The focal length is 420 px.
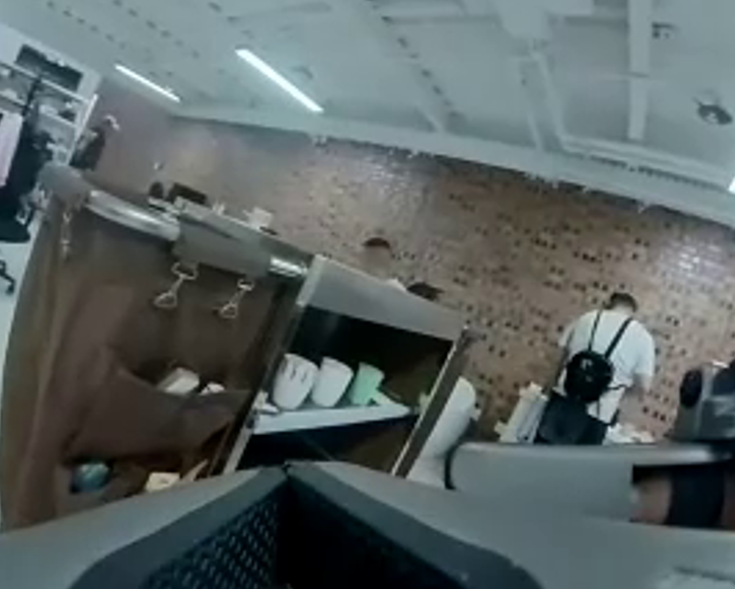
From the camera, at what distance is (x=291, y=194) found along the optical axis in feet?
13.986

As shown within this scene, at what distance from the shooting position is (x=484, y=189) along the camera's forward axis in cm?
365.0

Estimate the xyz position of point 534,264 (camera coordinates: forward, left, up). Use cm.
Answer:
(342.8, -136.7, 22.7)

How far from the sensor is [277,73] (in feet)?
11.239

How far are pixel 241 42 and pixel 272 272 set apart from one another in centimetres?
390.9

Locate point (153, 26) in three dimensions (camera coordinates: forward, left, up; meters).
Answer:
(3.606, 2.253, 2.976)

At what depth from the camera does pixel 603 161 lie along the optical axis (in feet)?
10.655

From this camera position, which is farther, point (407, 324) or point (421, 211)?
point (421, 211)

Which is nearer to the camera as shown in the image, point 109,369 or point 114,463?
point 109,369

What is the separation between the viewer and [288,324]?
0.611m

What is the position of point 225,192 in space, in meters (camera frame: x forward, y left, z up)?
(4.525, 1.624, 1.183)

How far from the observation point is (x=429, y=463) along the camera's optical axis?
116.75 inches

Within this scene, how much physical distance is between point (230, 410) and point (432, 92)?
11.494 feet

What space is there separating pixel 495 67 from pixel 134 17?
3806mm

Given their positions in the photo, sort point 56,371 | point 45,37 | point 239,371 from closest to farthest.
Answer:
point 56,371 → point 239,371 → point 45,37

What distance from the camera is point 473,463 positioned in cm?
16.5

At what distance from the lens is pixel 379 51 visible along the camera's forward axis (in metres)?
2.829

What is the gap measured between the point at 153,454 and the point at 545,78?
2789mm

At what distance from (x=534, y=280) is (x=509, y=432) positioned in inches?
47.59

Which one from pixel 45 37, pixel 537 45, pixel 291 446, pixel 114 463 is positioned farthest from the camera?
pixel 45 37

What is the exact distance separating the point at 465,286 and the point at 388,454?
249.2 centimetres

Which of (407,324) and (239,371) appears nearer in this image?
(239,371)

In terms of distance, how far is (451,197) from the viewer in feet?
12.244
